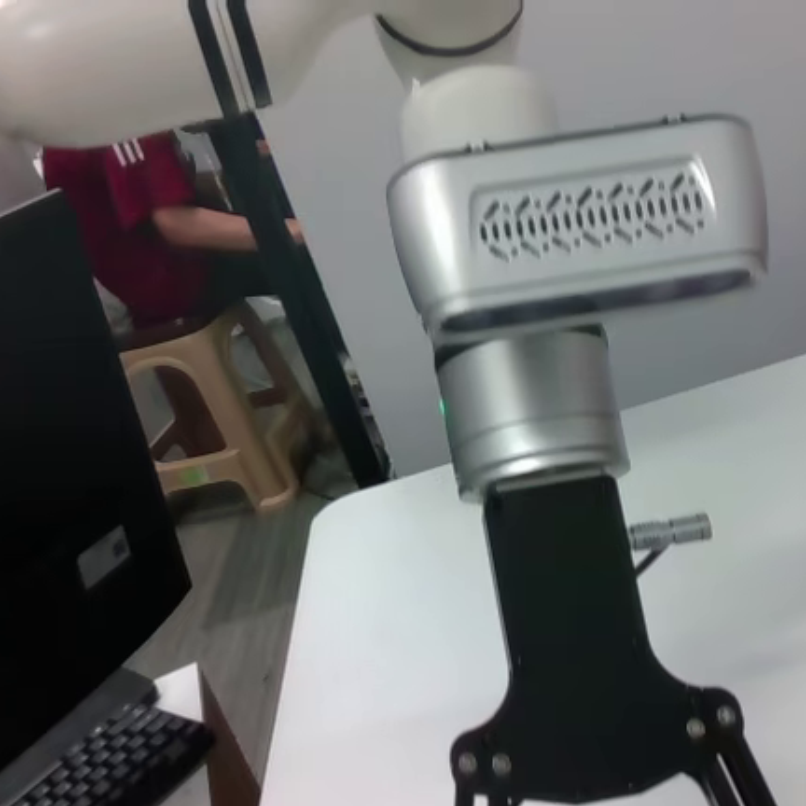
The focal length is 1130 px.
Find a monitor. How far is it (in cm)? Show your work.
Location: (10, 506)
Edges: (43, 196), (43, 732)
Apparent span = 732 - 196 = 536 px
Real span ≈ 38.3 cm
Depth = focal length * real span / apparent span = 1130 * 38.3 / 536 = 80.7 cm
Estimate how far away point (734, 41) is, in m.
0.768
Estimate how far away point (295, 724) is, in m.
0.570
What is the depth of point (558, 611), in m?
0.333
